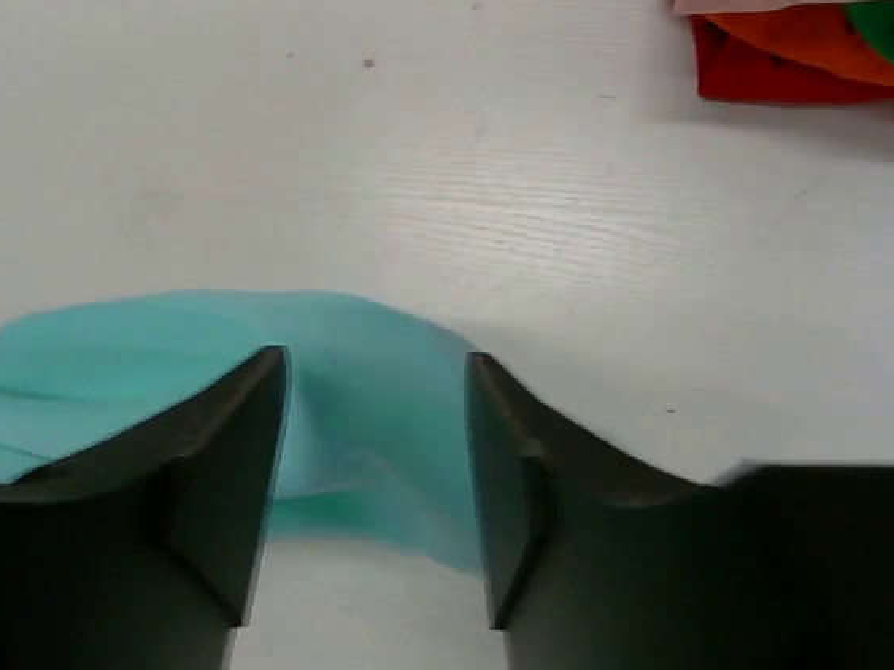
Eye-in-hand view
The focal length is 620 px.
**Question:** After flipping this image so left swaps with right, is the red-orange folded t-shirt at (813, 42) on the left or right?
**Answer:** left

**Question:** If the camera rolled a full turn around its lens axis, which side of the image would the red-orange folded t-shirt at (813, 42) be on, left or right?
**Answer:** right

